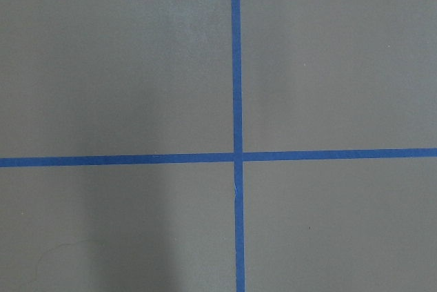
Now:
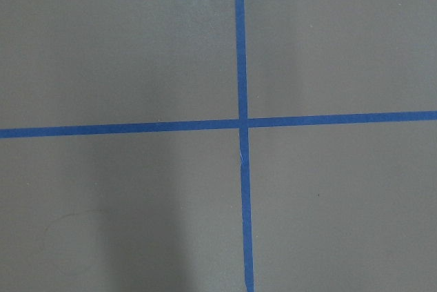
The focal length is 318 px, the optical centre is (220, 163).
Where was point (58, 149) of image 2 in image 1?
[53, 179]
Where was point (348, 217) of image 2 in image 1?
[338, 249]
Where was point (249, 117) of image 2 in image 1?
[243, 150]
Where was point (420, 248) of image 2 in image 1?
[406, 280]
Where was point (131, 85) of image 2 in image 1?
[129, 117]
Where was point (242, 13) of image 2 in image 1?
[239, 50]
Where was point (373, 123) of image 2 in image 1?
[363, 159]
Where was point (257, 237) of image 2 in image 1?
[249, 268]
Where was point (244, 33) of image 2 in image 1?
[240, 70]
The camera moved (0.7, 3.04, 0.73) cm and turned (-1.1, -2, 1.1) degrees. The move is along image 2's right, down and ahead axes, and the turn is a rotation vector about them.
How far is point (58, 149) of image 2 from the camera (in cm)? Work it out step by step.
Match in image 1: (53, 179)
Lens distortion: small
With the camera's turn undone = (53, 179) rotated by (1.1, 2, -1.1) degrees = (67, 176)
Shift in y = 176 - 149 = 27 px
Pixels from centre = 176 - 163 = 13 px
Depth = (focal length × move down - pixels from centre × move ahead) / shift = (318 × 3.04 - 13 × 0.73) / 27 = (966.72 - 9.49) / 27 = 957.23 / 27 = 35.5 cm
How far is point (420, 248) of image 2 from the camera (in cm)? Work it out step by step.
Match in image 1: (406, 280)
Lens distortion: small
With the camera's turn undone = (406, 280) rotated by (1.1, 2, -1.1) degrees = (422, 272)
Shift in y = 272 - 248 = 24 px
Pixels from centre = 272 - 163 = 109 px
Depth = (focal length × move down - pixels from centre × move ahead) / shift = (318 × 3.04 - 109 × 0.73) / 24 = (966.72 - 79.57) / 24 = 887.15 / 24 = 37.0 cm
